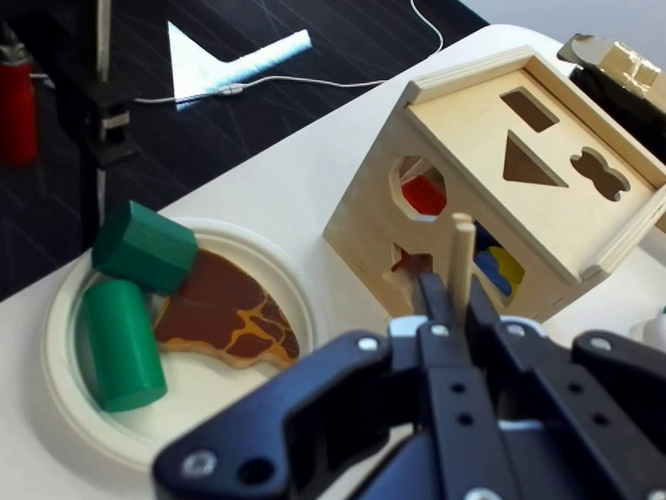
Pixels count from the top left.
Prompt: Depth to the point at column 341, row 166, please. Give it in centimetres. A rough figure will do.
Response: 44 centimetres

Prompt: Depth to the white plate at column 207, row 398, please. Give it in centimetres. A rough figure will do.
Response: 29 centimetres

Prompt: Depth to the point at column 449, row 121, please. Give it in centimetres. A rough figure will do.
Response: 29 centimetres

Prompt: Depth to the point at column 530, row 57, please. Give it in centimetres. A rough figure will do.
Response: 36 centimetres

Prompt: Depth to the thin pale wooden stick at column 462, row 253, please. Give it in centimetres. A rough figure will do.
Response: 15 centimetres

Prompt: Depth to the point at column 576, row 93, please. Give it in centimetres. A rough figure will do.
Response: 35 centimetres

